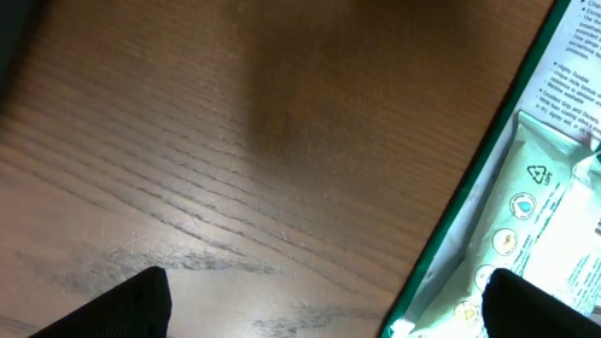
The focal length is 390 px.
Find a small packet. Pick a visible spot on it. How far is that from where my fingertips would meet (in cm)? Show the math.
Where the fingertips would meet: pixel (320, 289), depth ≈ 9.5 cm
Small packet: pixel (566, 207), depth ≈ 18.6 cm
Ahead = object depth - fingertip depth = 18.6 - 9.5 = 9.1 cm
Right of the fingertips ≈ 11.7 cm
Down from the fingertips ≈ -0.7 cm
Straight-line distance = sqrt(ahead^2 + right^2 + down^2) = sqrt(9.1^2 + 11.7^2 + (-0.7)^2) = 14.8 cm
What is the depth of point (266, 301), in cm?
20.9
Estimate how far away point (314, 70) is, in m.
0.197
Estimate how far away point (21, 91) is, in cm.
18.3
